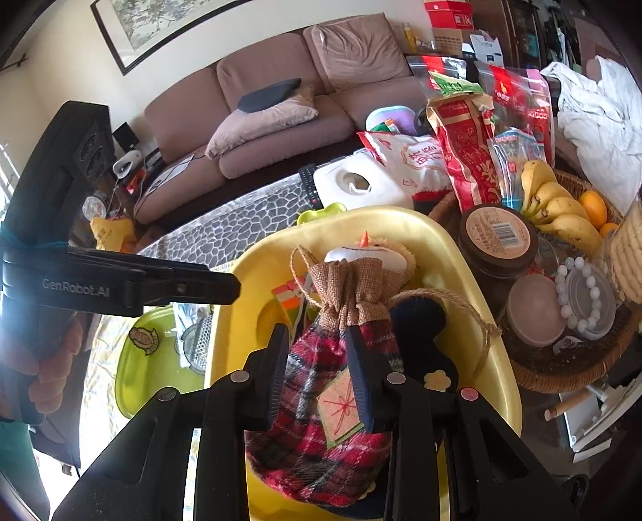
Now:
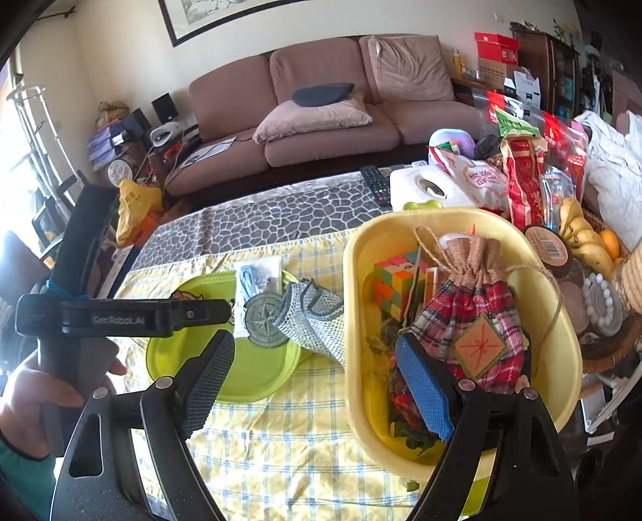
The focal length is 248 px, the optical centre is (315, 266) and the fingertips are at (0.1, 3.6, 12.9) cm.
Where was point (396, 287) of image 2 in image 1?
[287, 317]
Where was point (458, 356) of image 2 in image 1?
[320, 413]
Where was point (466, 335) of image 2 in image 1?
[331, 388]
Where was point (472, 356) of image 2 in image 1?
[333, 417]
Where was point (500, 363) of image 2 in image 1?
[364, 431]
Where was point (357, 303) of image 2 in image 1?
[217, 349]
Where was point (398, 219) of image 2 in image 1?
[280, 241]
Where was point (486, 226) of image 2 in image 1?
[393, 227]
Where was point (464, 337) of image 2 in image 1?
[329, 390]
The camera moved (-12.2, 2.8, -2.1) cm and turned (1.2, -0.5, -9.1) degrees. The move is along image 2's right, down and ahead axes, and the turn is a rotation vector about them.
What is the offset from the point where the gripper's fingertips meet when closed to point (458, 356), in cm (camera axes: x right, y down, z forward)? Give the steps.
In image 1: (320, 413)
Lens distortion: too large to triangulate
Depth by eye ≈ 16.0 cm
Right of the camera ≈ 11.2 cm
Down from the camera ≈ 7.0 cm
Offset = (right, down, depth) − fingertips = (11.2, 7.0, 16.0) − (0.1, 3.6, 12.9) = (11.1, 3.4, 3.1) cm
Between the fingers? no
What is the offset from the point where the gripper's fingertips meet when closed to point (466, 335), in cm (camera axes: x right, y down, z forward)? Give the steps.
In image 1: (331, 388)
Lens distortion: too large to triangulate
Depth by eye ≈ 16.4 cm
Right of the camera ≈ 12.0 cm
Down from the camera ≈ 5.5 cm
Offset = (right, down, depth) − fingertips = (12.0, 5.5, 16.4) − (0.1, 3.6, 12.9) = (11.9, 1.9, 3.5) cm
Between the fingers? no
